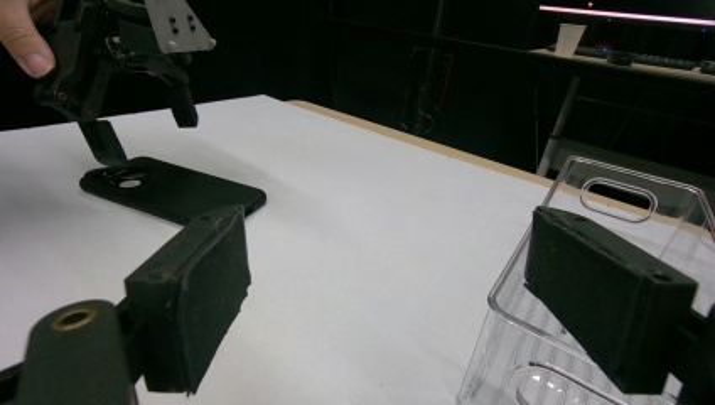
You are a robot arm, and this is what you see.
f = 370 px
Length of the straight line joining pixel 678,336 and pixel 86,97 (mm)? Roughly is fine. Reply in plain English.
Estimated: 337 mm.

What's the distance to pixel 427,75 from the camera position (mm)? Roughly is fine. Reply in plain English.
2010 mm or so.

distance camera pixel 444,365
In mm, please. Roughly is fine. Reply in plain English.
Estimated at 213 mm.

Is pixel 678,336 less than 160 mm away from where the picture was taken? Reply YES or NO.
YES

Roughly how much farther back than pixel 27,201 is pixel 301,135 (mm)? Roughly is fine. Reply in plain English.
Approximately 217 mm.

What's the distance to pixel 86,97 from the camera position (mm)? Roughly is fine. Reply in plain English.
I'd estimate 264 mm.

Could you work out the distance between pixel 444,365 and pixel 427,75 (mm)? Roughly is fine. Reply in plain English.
Around 1992 mm.

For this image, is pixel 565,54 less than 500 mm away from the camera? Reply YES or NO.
NO

